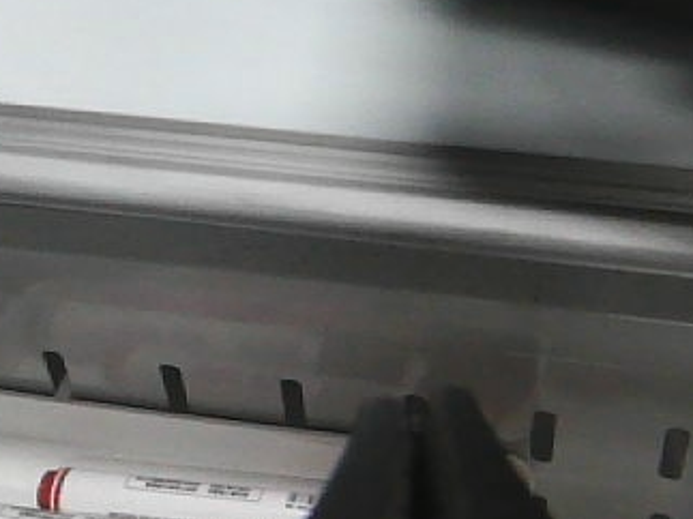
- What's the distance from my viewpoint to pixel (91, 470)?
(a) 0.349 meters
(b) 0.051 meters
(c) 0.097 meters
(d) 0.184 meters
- (a) 0.349 meters
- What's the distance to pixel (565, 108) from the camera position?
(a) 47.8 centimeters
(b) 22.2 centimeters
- (b) 22.2 centimeters
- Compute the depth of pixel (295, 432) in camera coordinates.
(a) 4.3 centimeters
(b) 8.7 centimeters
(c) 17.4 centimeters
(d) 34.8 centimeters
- (d) 34.8 centimeters
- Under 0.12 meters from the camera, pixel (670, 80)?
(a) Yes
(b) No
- (b) No
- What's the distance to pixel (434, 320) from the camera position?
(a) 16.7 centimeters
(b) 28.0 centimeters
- (b) 28.0 centimeters
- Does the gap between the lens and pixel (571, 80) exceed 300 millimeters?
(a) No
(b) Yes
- (a) No
